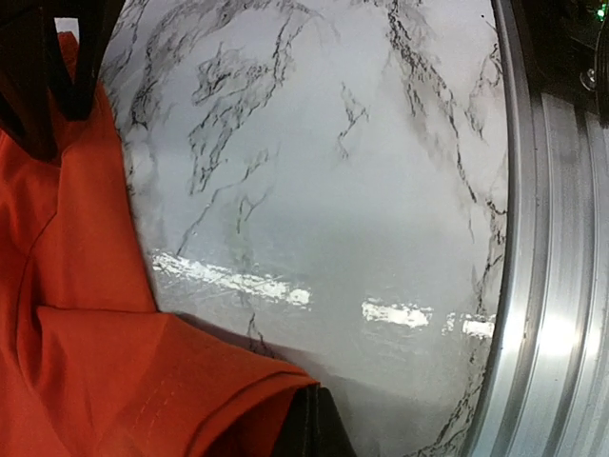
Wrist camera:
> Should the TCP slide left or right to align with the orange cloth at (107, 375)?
left
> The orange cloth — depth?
roughly 9.7 cm
